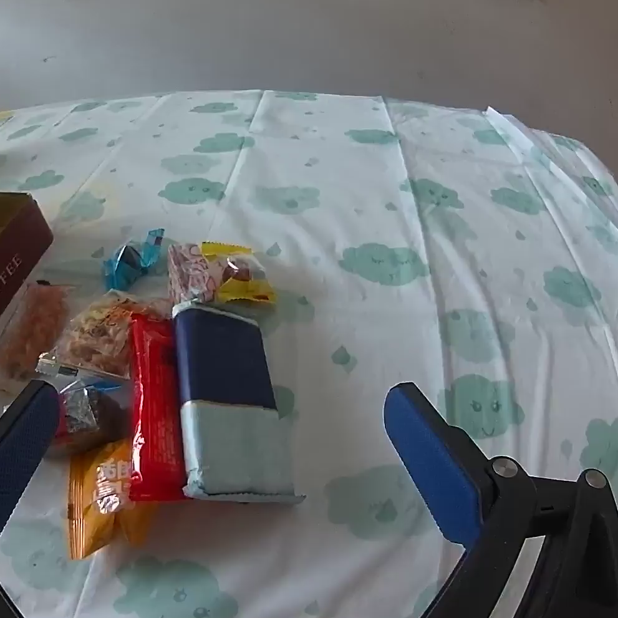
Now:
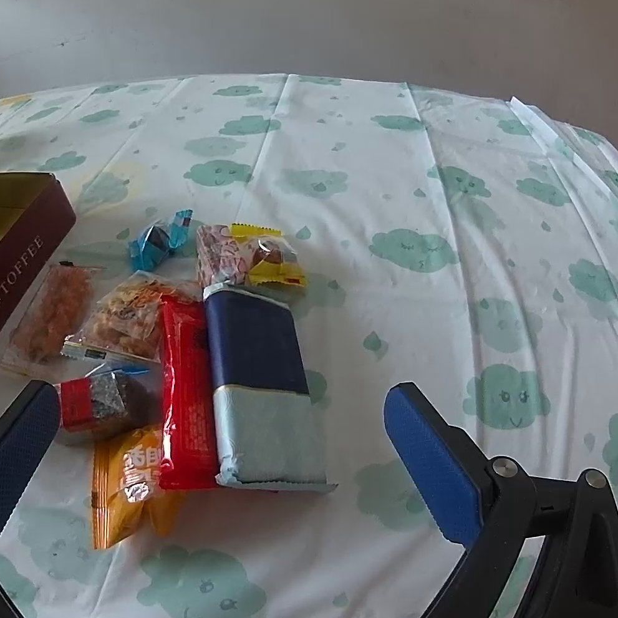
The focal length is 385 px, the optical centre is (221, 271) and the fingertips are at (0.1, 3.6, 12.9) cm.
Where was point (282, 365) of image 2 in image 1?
[249, 380]
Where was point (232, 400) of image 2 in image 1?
[198, 415]
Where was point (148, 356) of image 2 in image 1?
[119, 373]
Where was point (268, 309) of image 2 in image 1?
[236, 325]
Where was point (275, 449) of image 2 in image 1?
[241, 462]
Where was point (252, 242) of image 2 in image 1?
[222, 260]
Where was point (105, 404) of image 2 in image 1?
[78, 419]
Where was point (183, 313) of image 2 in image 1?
[152, 331]
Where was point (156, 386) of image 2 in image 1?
[128, 401]
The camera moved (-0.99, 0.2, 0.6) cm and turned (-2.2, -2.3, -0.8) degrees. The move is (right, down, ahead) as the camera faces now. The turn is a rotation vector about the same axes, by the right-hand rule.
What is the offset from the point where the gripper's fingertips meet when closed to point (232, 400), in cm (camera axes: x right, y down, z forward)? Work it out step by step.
In image 1: (198, 415)
Lens distortion: too large to triangulate
Depth ~ 17.0 cm
Right of the camera ~ 0.5 cm
Down from the camera ~ 5.9 cm
Offset = (right, down, depth) - fingertips = (0.5, 5.9, 17.0) - (0.1, 3.6, 12.9) = (0.4, 2.3, 4.1) cm
If I closed now, would that point be between the fingertips? no
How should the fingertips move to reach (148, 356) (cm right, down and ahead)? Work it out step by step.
In image 1: (119, 373)
Lens distortion: too large to triangulate
Depth ~ 19.5 cm
Right of the camera = (x - centre x) * depth / focal length = (148 - 221) * 19.5 / 385 = -3.7 cm
Down from the camera = (y - centre y) * depth / focal length = (356 - 271) * 19.5 / 385 = 4.3 cm
Offset = (right, down, depth) - fingertips = (-3.7, 4.3, 19.5) - (0.1, 3.6, 12.9) = (-3.8, 0.7, 6.6) cm
If I closed now, would that point be between the fingertips? no
